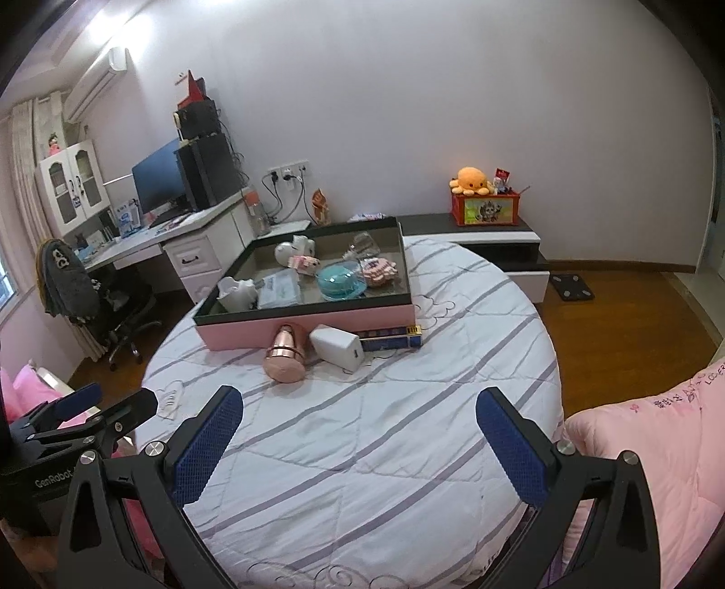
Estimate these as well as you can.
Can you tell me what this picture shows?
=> A gripper with two blue-padded fingers is held over a bed with a white striped quilt, where a shallow box of small items sits, with a desk and low cabinet in the room behind.
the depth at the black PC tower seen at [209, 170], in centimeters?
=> ~111.4 cm.
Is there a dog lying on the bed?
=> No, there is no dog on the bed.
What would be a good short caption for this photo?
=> Gripper facing a bed in a bedroom
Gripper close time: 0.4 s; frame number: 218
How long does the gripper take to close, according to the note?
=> The gripper takes 0.4 s to close.
